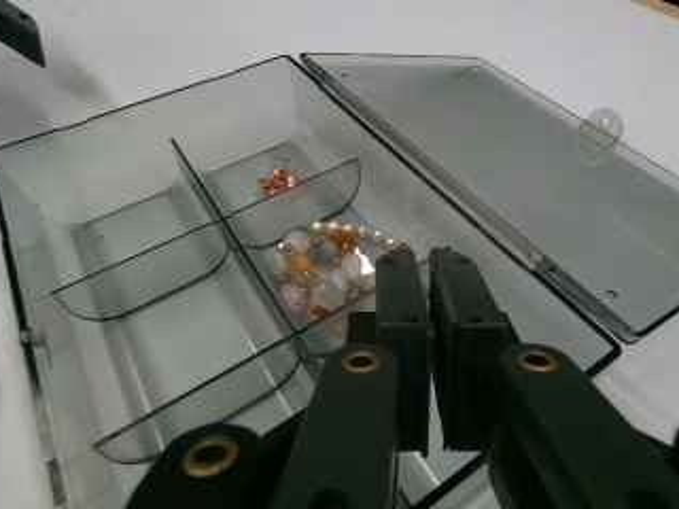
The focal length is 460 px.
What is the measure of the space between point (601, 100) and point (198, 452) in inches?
10.85

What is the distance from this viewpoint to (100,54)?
31.7 centimetres

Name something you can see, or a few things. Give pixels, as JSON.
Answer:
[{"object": "small copper-coloured trinket", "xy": [276, 179]}]

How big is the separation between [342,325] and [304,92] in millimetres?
113

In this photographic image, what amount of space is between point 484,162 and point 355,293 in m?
0.10

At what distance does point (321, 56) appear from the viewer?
28.9 centimetres

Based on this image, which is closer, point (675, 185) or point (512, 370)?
point (512, 370)

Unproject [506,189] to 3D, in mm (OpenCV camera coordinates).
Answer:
(77, -30, 207)

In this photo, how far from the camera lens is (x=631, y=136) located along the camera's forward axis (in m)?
0.23

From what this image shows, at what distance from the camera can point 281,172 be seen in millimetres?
212

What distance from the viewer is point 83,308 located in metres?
0.17

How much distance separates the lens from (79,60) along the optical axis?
0.31 m

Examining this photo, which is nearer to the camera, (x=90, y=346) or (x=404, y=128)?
(x=90, y=346)

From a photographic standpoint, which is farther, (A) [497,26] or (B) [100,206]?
(A) [497,26]

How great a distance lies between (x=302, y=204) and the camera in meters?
0.19

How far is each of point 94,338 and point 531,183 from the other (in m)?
0.19

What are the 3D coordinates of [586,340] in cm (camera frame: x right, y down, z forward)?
(6.4, 2.2, 11.4)

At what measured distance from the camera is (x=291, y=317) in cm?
16.8
